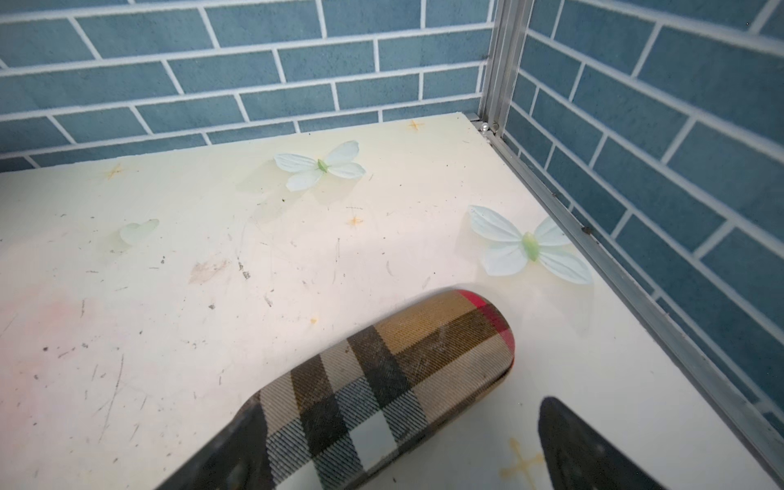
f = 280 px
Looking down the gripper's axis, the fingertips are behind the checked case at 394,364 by 41 mm.
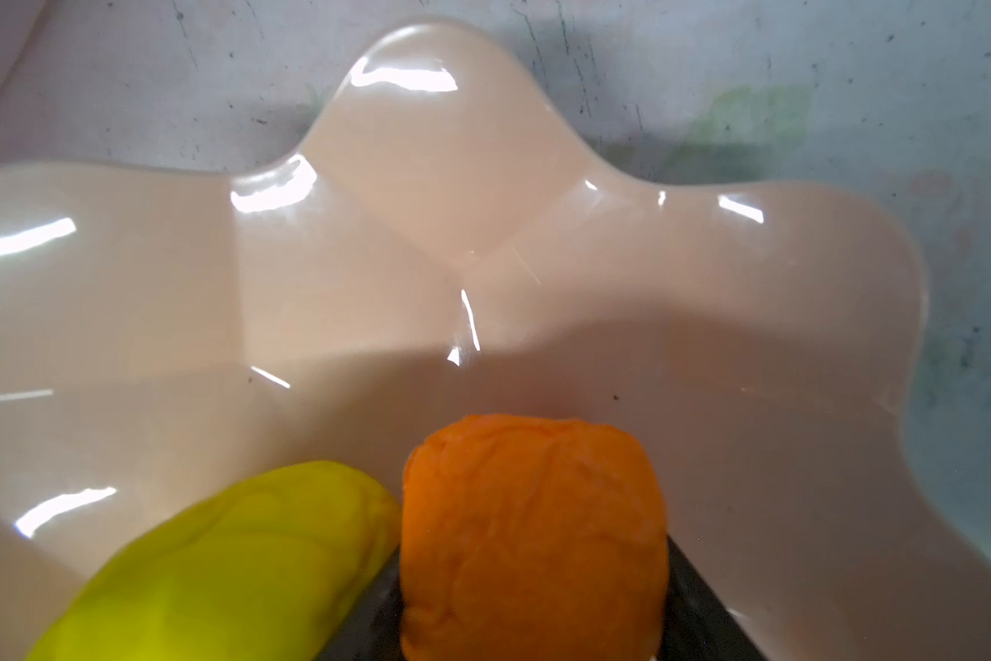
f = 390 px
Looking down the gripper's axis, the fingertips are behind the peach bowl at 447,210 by 54 mm.
